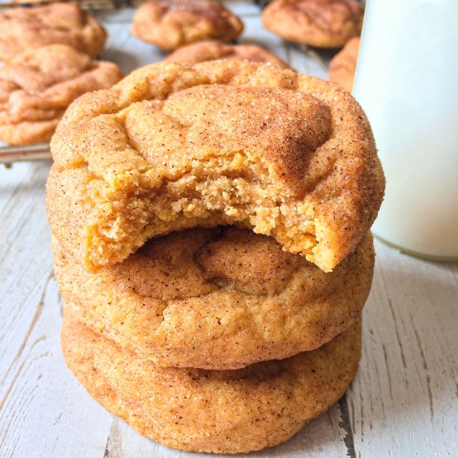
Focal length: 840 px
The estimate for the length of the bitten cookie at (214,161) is 7.7 centimeters.
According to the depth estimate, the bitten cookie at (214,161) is 19.7 centimeters from the camera.
